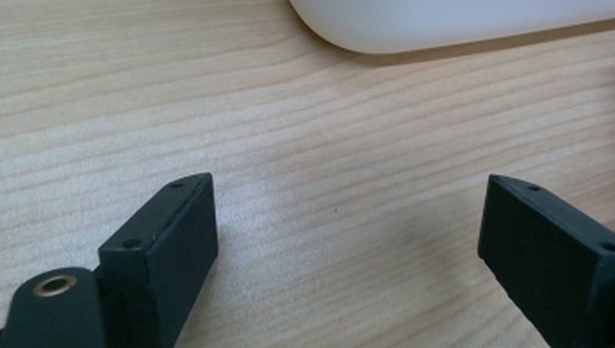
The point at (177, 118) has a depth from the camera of 128 millimeters.
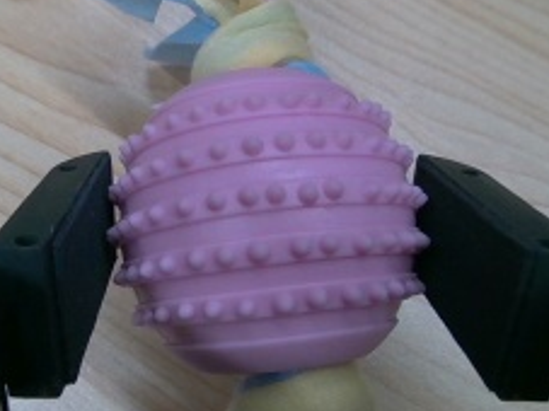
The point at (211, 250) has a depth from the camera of 75 millimeters.
